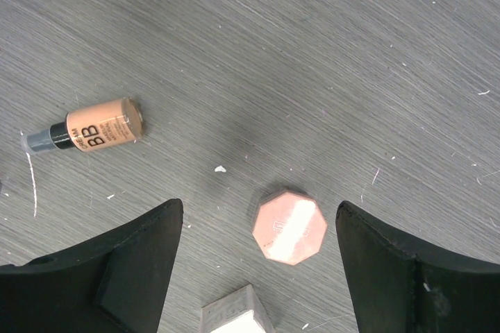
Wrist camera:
If the tan bottle at [103, 125] were pushed straight toward the white cube at [235, 315], which way would it move from the camera's view, right or left?
right
Which side of the white cube at [235, 315], right or left from the camera's view, can a gripper come in from sideways with no risk of bumping the tan bottle at [103, 125]?
right
Counting pixel rows from the top of the image, which of the tan bottle at [103, 125] or the white cube at [235, 315] has the higher row index?
the white cube
